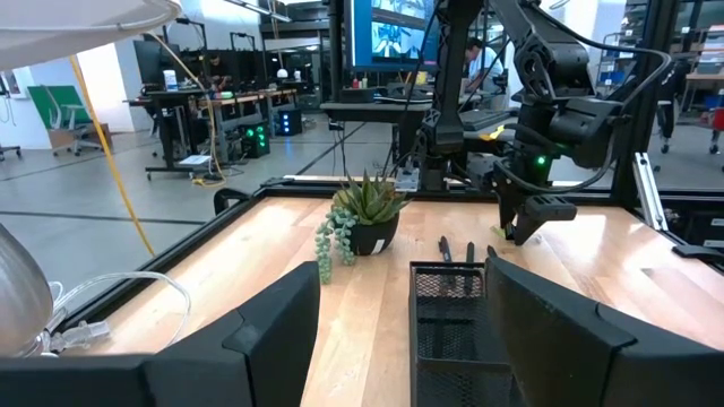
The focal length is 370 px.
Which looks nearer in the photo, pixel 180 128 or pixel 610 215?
pixel 610 215

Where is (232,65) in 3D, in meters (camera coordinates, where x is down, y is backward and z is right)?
(-1.731, -4.436, -1.614)

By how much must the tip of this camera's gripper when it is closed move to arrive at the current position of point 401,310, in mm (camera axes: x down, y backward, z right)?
(96, -300, 30)

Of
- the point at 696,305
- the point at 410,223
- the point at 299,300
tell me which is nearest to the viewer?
the point at 299,300

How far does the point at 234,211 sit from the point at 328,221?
0.258m

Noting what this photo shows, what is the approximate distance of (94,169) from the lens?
4.761 metres

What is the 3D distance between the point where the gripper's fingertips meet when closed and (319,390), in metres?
0.243

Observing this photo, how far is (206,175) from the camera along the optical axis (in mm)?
4195

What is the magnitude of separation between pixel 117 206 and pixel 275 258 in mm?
3585

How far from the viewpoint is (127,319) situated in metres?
0.399

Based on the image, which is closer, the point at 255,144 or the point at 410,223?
the point at 410,223

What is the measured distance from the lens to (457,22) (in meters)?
0.607

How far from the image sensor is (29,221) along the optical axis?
3098 millimetres

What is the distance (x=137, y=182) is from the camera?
408.4 centimetres

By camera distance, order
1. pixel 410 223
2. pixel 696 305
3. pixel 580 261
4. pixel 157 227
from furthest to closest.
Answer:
pixel 157 227 > pixel 410 223 > pixel 580 261 > pixel 696 305

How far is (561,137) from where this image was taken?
43.0 centimetres

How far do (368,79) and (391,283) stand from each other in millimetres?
1117

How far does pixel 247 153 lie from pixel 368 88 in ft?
12.799

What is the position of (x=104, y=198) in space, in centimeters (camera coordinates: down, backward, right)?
(-8.7, -360.4, -258.8)

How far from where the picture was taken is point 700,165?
11.707 feet

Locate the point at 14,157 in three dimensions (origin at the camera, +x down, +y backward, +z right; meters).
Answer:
(-0.735, -5.388, -5.215)

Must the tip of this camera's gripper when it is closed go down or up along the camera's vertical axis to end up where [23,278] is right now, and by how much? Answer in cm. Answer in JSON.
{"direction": "down", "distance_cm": 2.3}

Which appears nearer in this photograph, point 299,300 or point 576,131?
point 299,300

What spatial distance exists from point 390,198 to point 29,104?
272.36 inches

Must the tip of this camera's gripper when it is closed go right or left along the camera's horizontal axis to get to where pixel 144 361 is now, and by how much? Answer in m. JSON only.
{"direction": "left", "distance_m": 0.032}

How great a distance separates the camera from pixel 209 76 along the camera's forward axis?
14.364 feet

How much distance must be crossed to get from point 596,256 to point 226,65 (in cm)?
479.8
